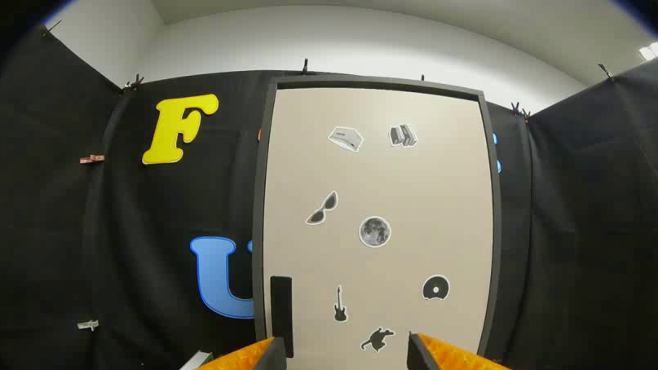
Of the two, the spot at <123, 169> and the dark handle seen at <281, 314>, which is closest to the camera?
the dark handle seen at <281, 314>
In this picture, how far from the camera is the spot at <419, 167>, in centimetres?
37.4cm
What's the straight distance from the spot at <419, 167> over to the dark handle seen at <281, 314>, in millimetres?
313mm
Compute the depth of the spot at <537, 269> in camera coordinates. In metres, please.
0.819m
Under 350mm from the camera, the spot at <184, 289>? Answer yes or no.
no
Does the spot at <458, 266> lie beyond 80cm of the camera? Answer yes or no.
no
